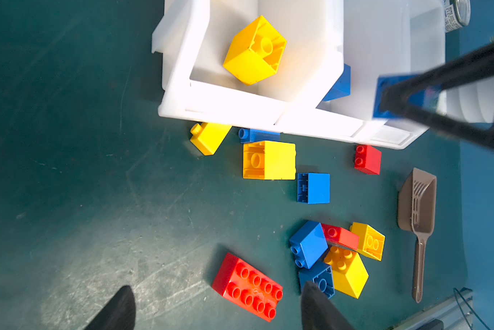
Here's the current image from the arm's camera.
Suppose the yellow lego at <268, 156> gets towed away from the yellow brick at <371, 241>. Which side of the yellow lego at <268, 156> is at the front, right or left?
left

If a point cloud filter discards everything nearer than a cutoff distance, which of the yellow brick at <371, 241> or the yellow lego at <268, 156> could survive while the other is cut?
the yellow brick

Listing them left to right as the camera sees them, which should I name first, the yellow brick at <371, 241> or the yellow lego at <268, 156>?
the yellow lego

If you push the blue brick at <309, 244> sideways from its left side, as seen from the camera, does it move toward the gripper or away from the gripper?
away from the gripper

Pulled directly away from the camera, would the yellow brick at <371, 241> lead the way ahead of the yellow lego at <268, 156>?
yes

